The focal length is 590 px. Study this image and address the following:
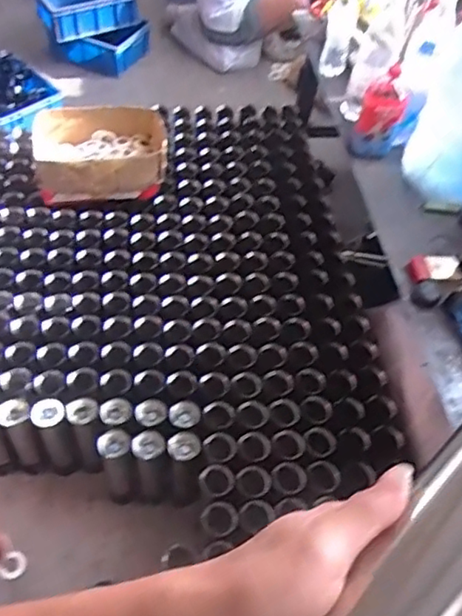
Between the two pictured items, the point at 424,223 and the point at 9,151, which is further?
the point at 9,151

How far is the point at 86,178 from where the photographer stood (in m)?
1.639

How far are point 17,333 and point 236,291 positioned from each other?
584 millimetres

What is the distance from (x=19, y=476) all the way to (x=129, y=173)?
0.887 m

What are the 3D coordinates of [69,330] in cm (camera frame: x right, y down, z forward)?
(-41.7, 5.5, 149.4)

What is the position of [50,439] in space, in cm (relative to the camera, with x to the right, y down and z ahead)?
(-42.2, 30.4, 135.9)

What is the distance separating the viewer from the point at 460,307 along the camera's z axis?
3.872ft

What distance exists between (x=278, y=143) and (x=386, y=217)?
0.781 metres

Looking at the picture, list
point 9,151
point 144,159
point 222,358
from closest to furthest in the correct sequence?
1. point 222,358
2. point 144,159
3. point 9,151

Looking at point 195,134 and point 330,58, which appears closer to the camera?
point 330,58

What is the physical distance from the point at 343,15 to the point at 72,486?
1469mm

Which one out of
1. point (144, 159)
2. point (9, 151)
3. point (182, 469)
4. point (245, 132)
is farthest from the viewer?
point (245, 132)

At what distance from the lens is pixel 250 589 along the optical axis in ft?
0.929

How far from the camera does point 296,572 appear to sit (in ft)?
0.916

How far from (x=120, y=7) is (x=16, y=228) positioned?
1468mm

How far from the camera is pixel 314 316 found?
1568mm

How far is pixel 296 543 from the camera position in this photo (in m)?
0.291

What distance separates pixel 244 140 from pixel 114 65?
1092 mm

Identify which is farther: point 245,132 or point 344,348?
point 245,132

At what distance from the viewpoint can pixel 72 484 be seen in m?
1.557

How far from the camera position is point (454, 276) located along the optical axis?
1245mm

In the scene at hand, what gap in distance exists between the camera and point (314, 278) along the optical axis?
163.8 centimetres

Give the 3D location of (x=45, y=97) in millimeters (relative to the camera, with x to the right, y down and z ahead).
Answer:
(-784, -888, 2390)
